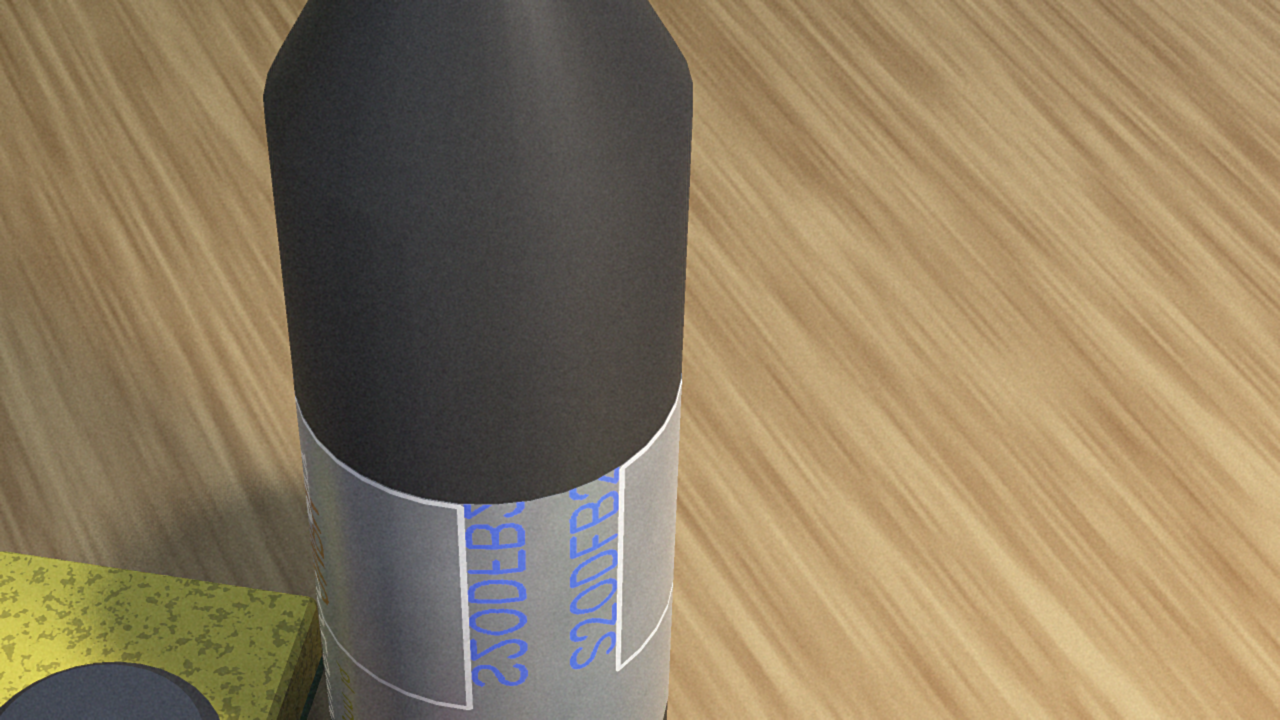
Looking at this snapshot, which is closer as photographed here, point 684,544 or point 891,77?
point 684,544

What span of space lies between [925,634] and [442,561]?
0.209 metres

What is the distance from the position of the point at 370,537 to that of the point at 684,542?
0.197 m

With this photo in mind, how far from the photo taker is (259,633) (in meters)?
0.658

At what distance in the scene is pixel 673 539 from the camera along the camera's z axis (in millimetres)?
588

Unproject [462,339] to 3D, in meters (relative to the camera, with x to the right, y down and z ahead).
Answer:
(-0.036, -0.004, 0.491)

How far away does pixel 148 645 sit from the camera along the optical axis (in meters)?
0.654

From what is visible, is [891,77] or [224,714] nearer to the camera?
[224,714]

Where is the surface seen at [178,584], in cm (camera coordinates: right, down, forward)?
(-12.6, 6.1, 67.0)

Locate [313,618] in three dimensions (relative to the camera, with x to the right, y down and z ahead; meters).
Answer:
(-0.089, 0.070, 0.666)

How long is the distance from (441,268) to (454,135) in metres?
0.028

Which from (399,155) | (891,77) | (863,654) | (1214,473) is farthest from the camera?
(891,77)

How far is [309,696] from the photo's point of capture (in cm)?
67.5

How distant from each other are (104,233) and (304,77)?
358mm

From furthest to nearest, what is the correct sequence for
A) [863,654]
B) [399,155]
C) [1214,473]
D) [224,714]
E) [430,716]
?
[1214,473] > [863,654] > [224,714] > [430,716] > [399,155]

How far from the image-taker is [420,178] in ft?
1.538

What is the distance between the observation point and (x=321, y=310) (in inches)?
19.84

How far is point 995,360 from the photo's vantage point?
784mm

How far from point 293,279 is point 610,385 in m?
0.070

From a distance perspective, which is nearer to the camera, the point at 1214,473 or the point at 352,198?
the point at 352,198

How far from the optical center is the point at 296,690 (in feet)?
2.158

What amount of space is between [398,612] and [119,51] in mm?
400

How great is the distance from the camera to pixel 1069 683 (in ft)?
2.264
